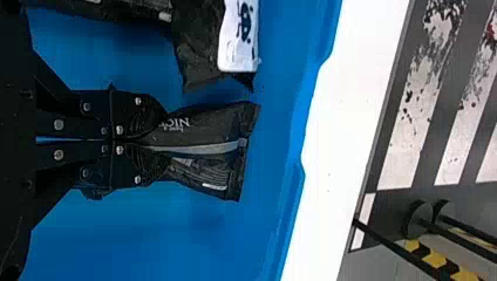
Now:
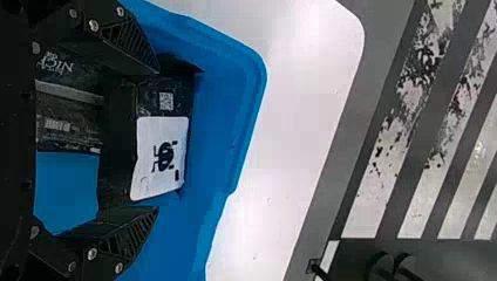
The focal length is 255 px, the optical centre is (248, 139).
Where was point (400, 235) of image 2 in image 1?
[437, 182]
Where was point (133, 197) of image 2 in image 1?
[220, 65]
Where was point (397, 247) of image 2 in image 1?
[435, 195]
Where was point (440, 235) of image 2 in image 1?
[478, 179]
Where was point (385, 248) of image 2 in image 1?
[422, 197]
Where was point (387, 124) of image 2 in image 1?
[415, 65]
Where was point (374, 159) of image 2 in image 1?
[404, 105]
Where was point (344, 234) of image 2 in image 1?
[379, 186]
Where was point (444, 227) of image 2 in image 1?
[482, 170]
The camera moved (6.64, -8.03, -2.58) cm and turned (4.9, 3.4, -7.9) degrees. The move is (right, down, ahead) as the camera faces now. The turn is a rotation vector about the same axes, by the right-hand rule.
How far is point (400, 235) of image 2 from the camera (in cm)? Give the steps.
Same point in image 1: (437, 182)
Lens distortion: small
Without the rotation = (437, 182) rotated by (-4.9, -3.4, 7.9) degrees = (409, 227)
Parallax in x = 409 - 400 = 9 px, too small to triangulate
Depth by eye ≈ 211.2 cm
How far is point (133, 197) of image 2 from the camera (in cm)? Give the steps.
Same point in image 1: (220, 65)
Lens distortion: small
Without the rotation = (220, 65) rotated by (-4.9, -3.4, 7.9) degrees = (214, 84)
Parallax in y = 84 - 197 = -113 px
Pixels from centre = 84 - 139 = -55 px
Depth = (focal length * move down - pixels from centre * move ahead) / parallax = (255 * (-8.03) - (-55) * (-2.58)) / (-113) = (-2047.65 - 141.9) / (-113) = -2189.55 / (-113) = 19.4 cm
